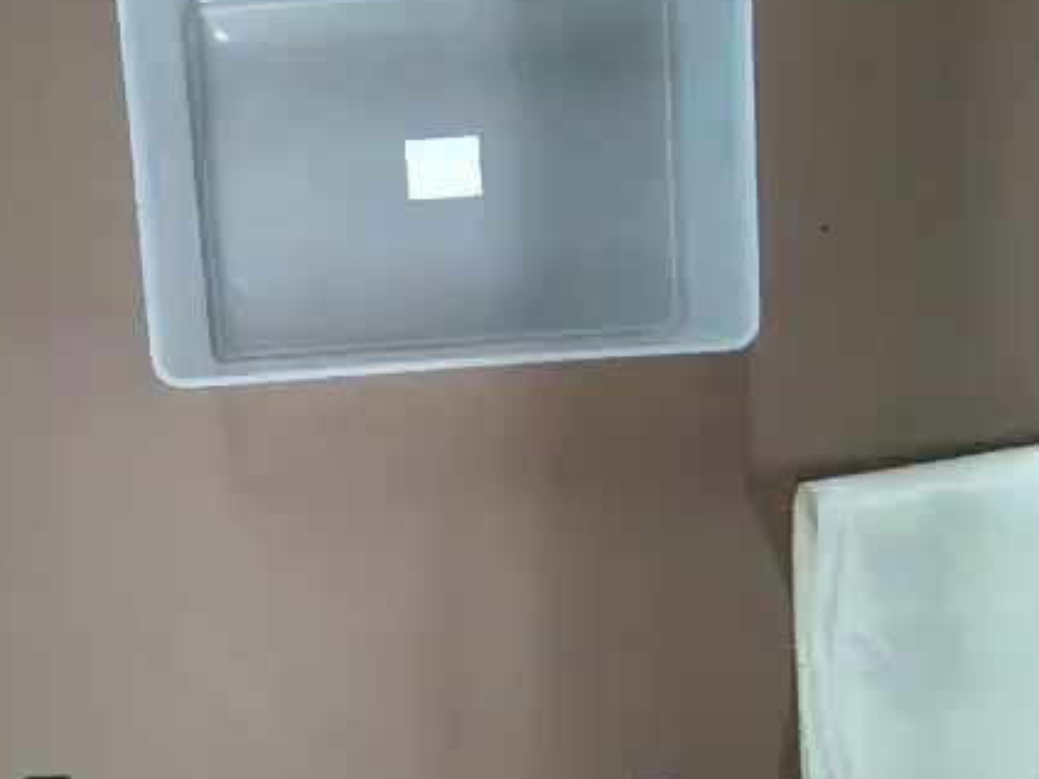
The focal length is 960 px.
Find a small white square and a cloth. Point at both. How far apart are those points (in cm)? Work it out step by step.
Small white square: at (440, 165), depth ≈ 59.0 cm
Cloth: at (991, 603), depth ≈ 60.7 cm
Offset across the image ≈ 44.7 cm
Depth offset = 60.7 − 59.0 = 1.7 cm
Distance = √(offset across the image² + depth offset²) = √(44.7² + 1.7²) = 44.7 cm
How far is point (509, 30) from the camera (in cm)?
57.9
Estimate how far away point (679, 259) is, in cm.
59.7
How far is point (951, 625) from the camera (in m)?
0.609
